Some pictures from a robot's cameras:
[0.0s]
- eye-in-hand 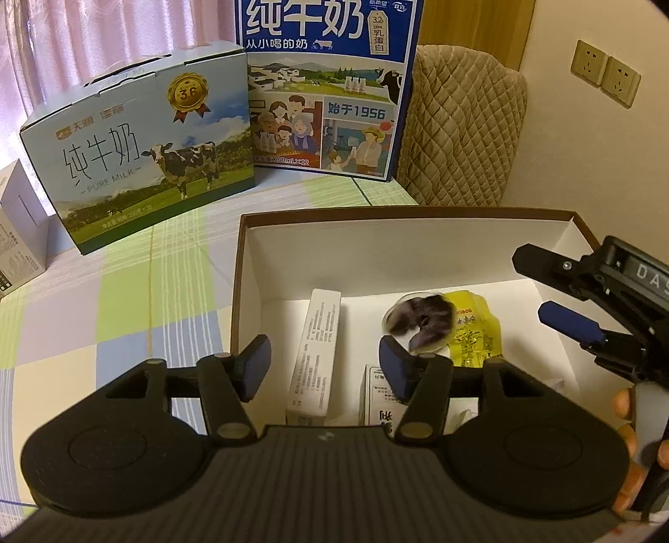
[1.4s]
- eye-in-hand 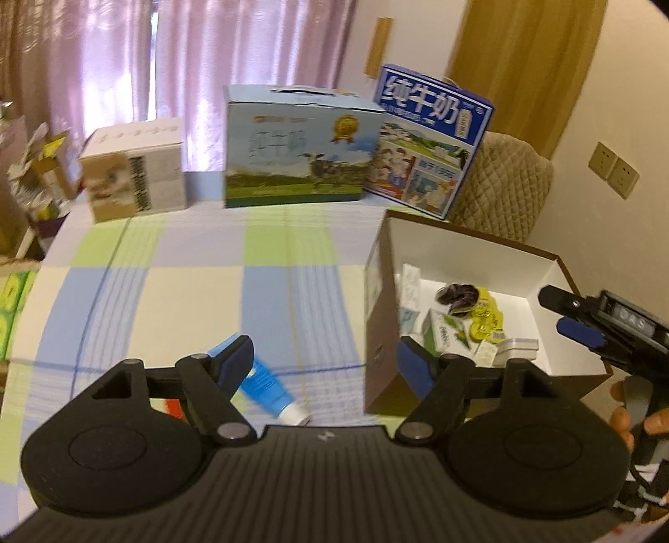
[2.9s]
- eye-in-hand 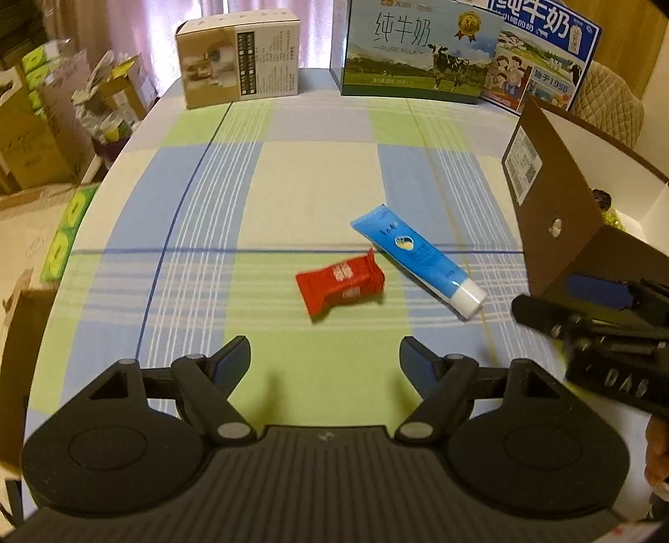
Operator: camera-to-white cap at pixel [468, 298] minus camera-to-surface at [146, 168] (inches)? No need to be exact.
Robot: -4
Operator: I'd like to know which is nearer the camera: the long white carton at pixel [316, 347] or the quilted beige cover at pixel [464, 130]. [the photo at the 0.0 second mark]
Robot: long white carton
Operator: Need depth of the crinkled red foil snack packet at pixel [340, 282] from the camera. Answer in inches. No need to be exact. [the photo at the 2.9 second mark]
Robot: 9
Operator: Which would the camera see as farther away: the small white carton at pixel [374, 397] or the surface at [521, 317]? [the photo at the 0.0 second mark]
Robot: surface at [521, 317]
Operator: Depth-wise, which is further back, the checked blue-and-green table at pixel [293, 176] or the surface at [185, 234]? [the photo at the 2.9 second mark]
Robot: checked blue-and-green table at pixel [293, 176]
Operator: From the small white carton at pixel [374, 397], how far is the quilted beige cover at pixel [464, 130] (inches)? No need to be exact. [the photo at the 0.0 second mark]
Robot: 23
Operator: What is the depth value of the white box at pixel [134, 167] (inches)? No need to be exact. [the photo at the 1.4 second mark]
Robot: 16
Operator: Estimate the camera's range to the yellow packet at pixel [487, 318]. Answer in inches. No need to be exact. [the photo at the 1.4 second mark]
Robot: 18
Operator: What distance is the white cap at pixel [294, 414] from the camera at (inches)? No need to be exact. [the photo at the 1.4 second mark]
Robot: 12
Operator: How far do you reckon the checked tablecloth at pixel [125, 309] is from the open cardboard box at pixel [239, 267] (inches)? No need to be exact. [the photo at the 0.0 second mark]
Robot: 8
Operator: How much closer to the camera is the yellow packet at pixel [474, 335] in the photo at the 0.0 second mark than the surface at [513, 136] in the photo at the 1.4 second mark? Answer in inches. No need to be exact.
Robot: 16
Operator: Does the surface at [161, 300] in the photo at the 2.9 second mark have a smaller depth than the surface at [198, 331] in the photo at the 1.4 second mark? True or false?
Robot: true
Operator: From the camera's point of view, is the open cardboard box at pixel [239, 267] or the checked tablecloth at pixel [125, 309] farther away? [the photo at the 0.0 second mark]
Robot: checked tablecloth
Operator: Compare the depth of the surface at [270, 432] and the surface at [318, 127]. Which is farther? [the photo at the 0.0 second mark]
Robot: surface at [318, 127]
